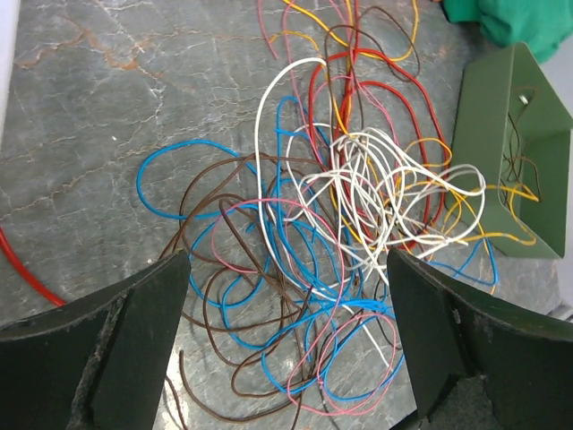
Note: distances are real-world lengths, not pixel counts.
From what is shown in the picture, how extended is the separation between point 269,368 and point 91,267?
13.1cm

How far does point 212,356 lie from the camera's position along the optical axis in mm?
217

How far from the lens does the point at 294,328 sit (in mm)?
252

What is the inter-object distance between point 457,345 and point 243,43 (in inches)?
9.34

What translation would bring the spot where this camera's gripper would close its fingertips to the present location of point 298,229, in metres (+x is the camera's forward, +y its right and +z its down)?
(0.112, 0.007, -0.009)

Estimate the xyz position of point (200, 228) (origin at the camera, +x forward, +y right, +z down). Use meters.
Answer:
(0.220, -0.057, 0.008)

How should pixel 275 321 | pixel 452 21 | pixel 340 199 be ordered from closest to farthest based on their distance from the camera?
1. pixel 275 321
2. pixel 340 199
3. pixel 452 21

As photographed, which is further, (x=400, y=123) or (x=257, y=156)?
(x=400, y=123)

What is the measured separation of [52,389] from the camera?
0.210 feet

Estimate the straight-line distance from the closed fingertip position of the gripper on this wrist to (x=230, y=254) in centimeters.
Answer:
9.0

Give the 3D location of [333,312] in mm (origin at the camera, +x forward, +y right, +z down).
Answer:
(256, 31, 70)

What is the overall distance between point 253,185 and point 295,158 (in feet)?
0.144

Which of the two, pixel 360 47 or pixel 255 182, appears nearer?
pixel 255 182

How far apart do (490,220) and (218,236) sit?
0.990 ft

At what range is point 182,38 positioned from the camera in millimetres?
223

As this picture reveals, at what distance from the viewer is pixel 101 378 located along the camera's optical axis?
8.0 centimetres

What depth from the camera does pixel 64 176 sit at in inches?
7.06

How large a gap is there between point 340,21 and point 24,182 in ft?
0.899

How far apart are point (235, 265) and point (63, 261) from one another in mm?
97

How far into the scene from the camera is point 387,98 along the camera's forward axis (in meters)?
0.341

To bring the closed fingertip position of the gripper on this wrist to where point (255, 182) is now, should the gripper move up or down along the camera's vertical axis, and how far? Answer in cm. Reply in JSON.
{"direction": "up", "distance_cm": 4.2}

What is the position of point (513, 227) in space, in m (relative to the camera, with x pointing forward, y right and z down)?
(0.373, 0.238, 0.011)

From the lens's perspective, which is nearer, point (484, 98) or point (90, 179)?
point (90, 179)

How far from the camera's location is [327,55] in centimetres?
29.6

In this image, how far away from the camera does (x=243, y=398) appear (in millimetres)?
227

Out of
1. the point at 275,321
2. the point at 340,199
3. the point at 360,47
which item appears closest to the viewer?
the point at 275,321

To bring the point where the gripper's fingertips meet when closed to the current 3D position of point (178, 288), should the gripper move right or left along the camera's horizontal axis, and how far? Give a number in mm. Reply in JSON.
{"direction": "left", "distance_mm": 42}
